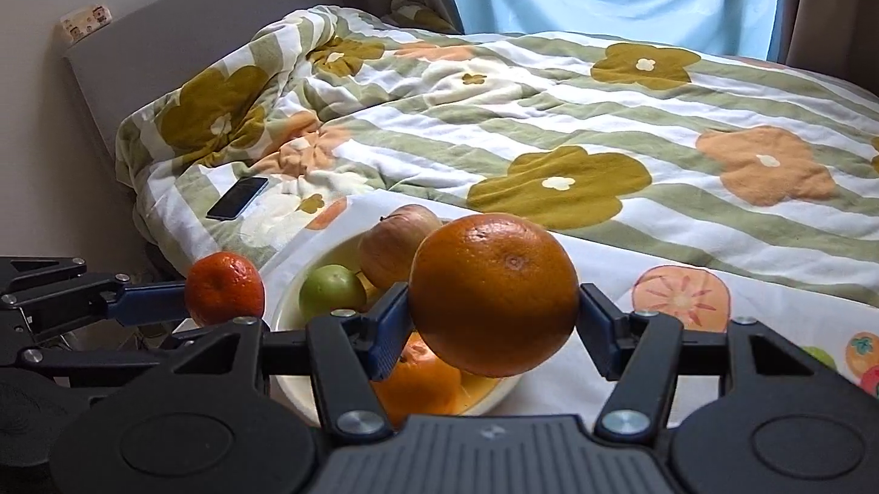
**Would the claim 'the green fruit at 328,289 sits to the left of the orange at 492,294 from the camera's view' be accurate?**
yes

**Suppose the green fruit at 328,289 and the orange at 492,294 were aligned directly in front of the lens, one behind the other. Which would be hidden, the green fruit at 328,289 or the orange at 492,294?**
the green fruit

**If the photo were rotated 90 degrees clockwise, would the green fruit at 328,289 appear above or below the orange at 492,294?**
above

